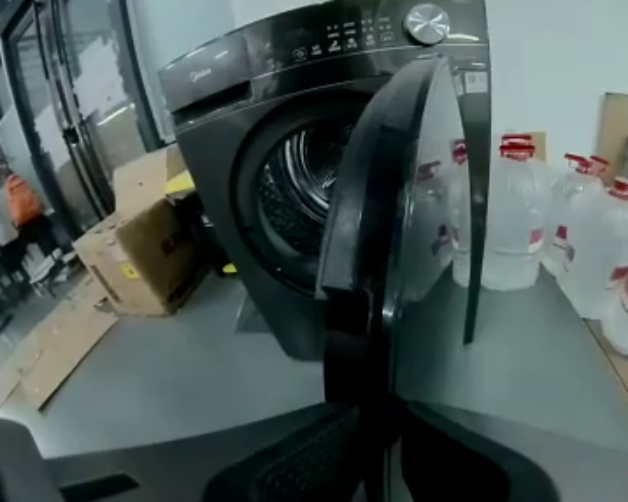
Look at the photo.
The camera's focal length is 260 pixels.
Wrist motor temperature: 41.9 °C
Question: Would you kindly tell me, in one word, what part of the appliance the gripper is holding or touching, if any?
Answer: Door

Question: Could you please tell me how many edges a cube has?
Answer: A cube has 12 edges.

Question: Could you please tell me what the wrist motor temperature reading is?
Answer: The wrist motor temperature reading is 41.9 °C.

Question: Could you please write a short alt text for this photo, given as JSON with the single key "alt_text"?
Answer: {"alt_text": "Wrist-camera view of a dark front-loading appliance in a room with cardboard boxes and clear plastic bottles."}

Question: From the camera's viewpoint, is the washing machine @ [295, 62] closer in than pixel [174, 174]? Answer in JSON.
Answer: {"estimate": true}

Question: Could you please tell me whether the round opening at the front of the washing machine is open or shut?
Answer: It is open.

